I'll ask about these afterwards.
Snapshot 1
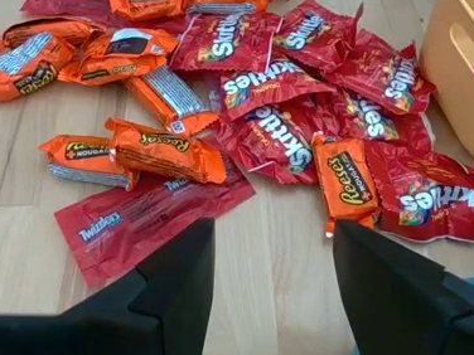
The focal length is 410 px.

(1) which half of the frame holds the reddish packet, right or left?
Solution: Right
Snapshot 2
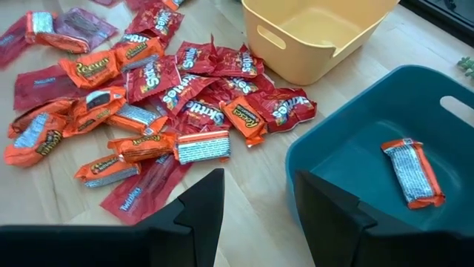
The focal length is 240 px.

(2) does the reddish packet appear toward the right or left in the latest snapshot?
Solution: Left
